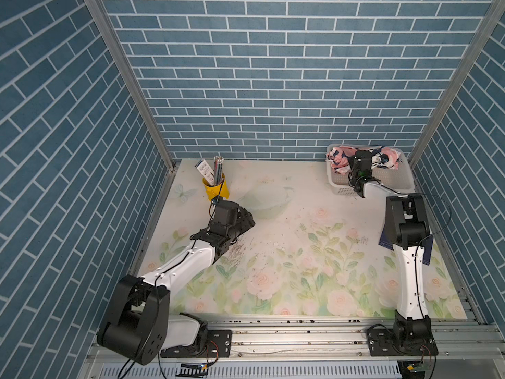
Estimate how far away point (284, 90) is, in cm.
97.1
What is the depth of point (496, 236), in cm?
77.6
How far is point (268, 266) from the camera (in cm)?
90.9
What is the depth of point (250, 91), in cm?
97.8
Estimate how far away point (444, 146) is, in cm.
102.5
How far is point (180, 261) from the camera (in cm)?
52.6
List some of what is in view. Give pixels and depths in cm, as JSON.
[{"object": "pens in cup", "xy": [218, 162], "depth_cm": 99.9}]
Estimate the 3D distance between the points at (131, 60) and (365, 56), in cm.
81.7
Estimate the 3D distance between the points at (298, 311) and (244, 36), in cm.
91.1
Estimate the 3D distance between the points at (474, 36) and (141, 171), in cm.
129.2
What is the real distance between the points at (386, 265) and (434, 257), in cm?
18.6
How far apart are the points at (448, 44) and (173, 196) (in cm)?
119.2
